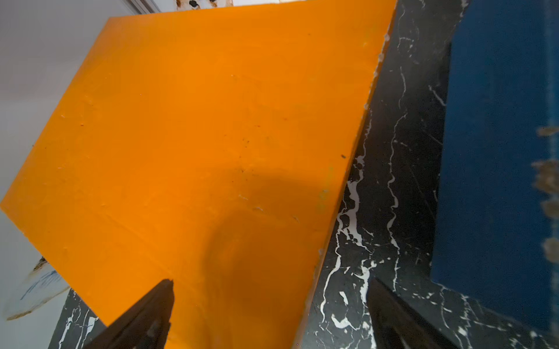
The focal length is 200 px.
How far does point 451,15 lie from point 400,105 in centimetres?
12.6

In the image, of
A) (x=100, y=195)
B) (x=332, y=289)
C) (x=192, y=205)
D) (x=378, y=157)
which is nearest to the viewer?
(x=192, y=205)

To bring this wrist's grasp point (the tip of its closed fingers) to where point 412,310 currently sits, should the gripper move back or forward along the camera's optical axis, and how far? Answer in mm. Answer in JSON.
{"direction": "back", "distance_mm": 21}

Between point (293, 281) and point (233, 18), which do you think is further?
point (233, 18)

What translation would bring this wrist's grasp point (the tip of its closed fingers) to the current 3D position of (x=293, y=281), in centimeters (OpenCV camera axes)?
(1.0, -0.4, -0.2)

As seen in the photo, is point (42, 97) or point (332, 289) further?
point (42, 97)

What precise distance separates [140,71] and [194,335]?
199 millimetres

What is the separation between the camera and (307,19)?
13.2cm

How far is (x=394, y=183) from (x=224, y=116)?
180 millimetres

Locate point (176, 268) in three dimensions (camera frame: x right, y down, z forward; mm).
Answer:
(-55, 49, 113)

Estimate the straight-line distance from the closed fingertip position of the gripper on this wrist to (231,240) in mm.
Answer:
31

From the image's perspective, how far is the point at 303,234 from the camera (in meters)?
0.094

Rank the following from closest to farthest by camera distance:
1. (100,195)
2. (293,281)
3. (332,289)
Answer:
(293,281) < (100,195) < (332,289)

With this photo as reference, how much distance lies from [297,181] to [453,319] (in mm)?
182

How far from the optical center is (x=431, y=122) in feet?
0.682

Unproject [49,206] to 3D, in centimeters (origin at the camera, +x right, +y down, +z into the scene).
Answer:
(-19.1, 2.3, 16.8)

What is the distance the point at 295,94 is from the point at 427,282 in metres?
0.189

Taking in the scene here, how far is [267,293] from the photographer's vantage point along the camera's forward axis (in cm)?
9.6

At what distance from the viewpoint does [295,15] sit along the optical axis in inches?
5.37

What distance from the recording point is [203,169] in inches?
4.90

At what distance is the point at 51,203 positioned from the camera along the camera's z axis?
0.549 ft

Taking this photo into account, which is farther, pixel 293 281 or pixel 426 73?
pixel 426 73

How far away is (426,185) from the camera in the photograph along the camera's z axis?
19.3 centimetres

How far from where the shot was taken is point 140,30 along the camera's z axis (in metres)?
0.201

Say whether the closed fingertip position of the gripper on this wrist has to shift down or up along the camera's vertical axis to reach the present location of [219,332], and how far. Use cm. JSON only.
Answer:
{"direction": "down", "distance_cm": 2.2}

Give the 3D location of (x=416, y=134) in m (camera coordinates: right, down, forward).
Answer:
(0.156, -0.042, 0.209)

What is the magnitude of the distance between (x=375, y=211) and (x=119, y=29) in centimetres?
33.8
